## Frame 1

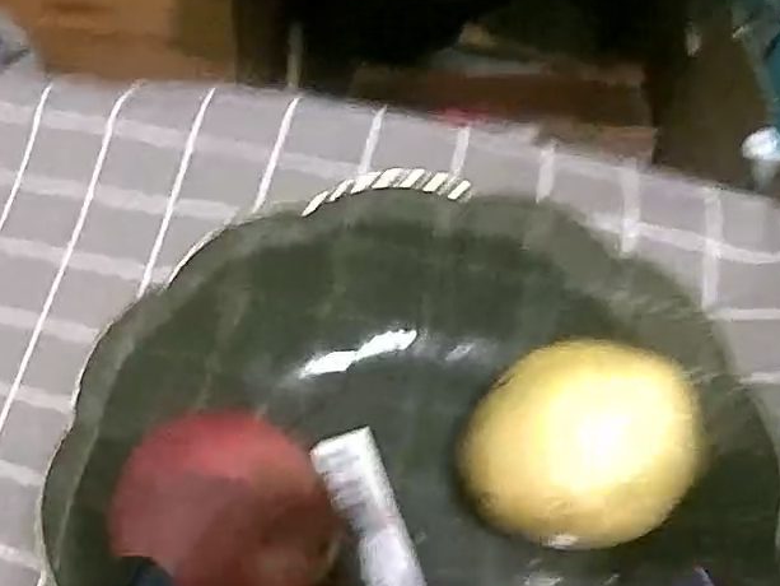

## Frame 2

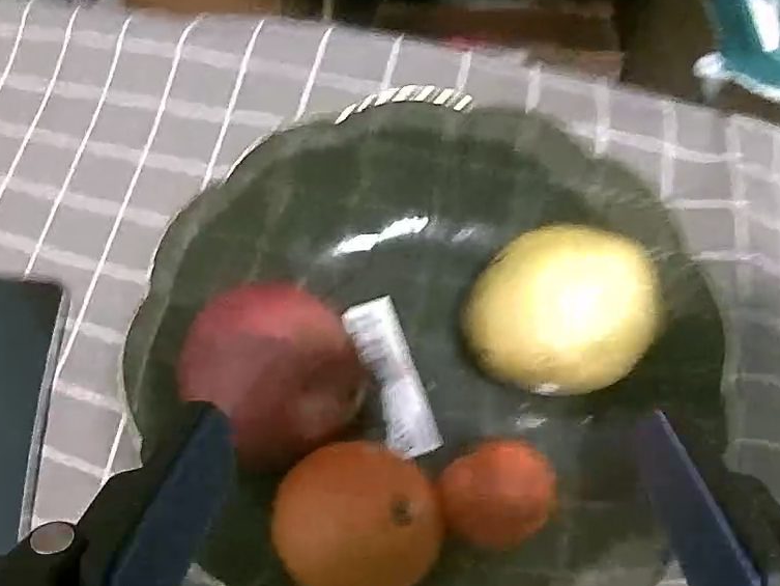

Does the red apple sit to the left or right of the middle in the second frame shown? left
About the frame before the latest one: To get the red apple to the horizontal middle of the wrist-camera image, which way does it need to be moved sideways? right
